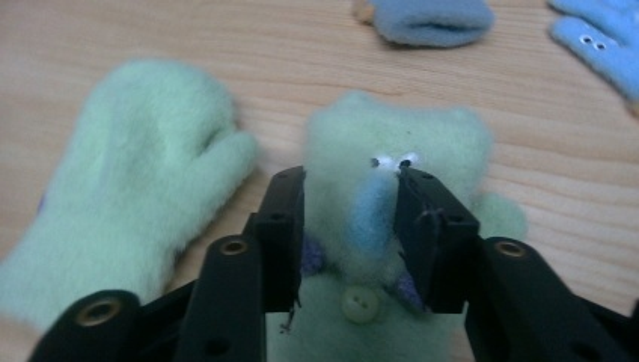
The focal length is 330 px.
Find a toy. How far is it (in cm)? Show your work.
Position in the image: (419, 23)
Opposite edges: (373, 24), (492, 24)
Apparent size = 492 - 373 = 119 px
Actual size ≈ 6.0 cm
Depth = focal length · actual size / apparent size = 330 · 6.0 / 119 = 16.6 cm
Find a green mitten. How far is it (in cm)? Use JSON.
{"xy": [158, 162], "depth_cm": 12.6}
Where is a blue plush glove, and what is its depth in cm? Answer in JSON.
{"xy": [597, 33], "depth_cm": 16.8}
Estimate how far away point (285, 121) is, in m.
0.16
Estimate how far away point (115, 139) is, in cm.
13.1
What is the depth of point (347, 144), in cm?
10.3
